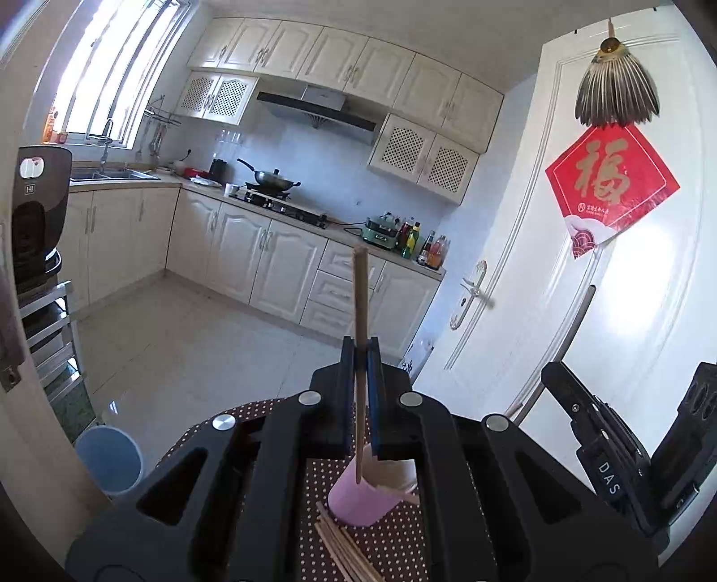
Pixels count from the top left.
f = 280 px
[request] how far the spot at x=259, y=290 from the spot at x=132, y=346
Use m. Number only.
[reply] 0.97
[request] what is distance between the spot at x=341, y=141 and the spot at x=192, y=348
Use m. Number only.
[reply] 1.79
[request] Ranking the spot at x=192, y=348 and the spot at x=215, y=227 by distance from the camera, which comes out farther?
[reply] spot at x=215, y=227
[request] How far away from the viewer does the spot at x=397, y=77 sit (m)? Number only.
[reply] 1.55
[request] How far back from the lens is the spot at x=290, y=350 (m)? Number only.
[reply] 1.67
[request] distance from camera to the spot at x=132, y=346 (m)? Number only.
[reply] 1.02
[request] Is the spot at x=259, y=290 out past 0.88 m from the camera? Answer yes or no.
[reply] yes
